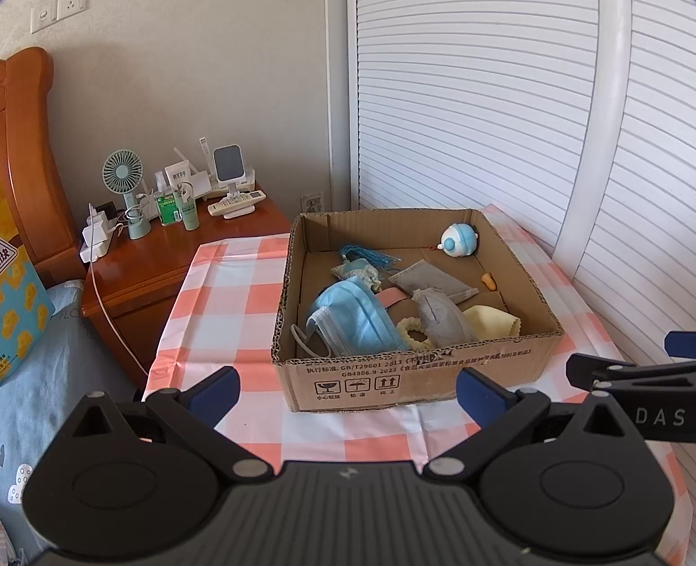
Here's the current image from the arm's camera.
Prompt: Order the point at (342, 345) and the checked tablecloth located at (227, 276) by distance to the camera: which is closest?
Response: the point at (342, 345)

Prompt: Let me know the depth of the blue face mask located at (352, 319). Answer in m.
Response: roughly 0.281 m

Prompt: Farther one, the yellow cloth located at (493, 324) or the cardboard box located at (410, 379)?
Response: the yellow cloth

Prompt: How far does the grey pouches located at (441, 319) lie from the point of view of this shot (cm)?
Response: roughly 30.7 cm

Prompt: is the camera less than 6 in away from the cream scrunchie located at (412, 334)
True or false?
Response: false

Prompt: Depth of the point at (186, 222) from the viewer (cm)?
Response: roughly 66.3 cm

